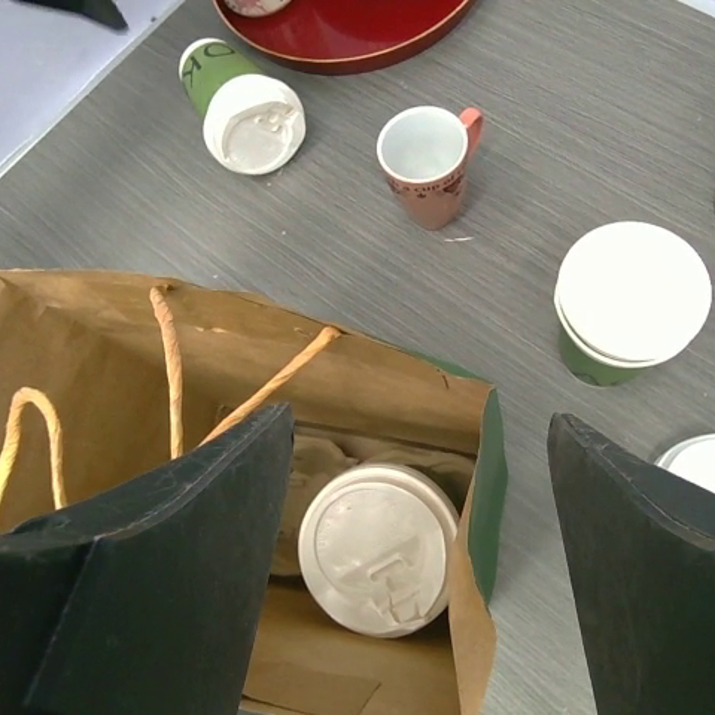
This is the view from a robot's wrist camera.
- Lateral offset, tool tip to the white lid at 632,291?
- Should be 12.3 cm right.
- Measured only along the gripper's pointing direction, how far away from the fingertips is the white lid at 632,291?
- Around 17.0 cm to go.
